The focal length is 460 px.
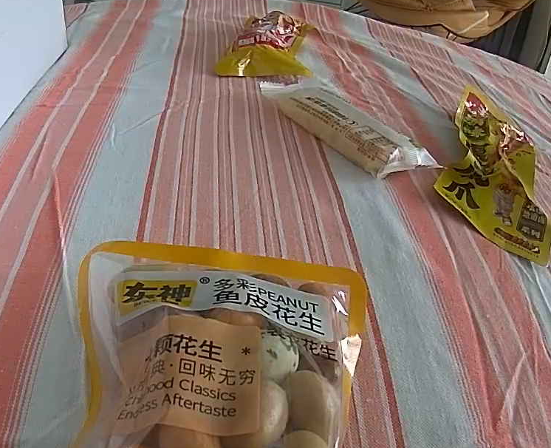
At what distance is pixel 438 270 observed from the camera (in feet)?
0.585

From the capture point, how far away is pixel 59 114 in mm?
239

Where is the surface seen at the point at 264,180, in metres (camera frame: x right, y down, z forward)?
(-0.004, -0.020, 0.205)

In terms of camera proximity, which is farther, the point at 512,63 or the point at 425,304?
the point at 512,63

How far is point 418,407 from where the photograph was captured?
0.128m

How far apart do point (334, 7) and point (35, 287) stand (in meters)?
2.818

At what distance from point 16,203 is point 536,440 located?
22.2cm

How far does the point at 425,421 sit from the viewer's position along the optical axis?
124 mm

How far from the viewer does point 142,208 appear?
0.589 feet

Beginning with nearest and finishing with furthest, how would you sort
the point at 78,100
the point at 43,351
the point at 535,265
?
the point at 43,351, the point at 535,265, the point at 78,100

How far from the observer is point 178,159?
211 mm

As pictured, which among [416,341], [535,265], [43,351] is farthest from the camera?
[535,265]

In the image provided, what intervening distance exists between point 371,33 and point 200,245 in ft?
1.243

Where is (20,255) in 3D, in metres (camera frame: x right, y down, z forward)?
(-0.094, 0.008, 0.151)

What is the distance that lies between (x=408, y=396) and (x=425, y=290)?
49mm

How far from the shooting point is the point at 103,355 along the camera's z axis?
11.1 centimetres

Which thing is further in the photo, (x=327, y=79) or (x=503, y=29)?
(x=503, y=29)

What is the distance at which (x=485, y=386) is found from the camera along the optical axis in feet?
0.456

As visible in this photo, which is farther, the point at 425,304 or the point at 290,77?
the point at 290,77

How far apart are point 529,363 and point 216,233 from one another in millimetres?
131

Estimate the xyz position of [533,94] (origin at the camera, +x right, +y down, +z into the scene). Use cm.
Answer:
(29.6, -16.3, 44.8)

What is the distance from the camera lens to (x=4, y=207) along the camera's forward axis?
0.172 metres

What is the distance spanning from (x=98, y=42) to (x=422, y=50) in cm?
31.5
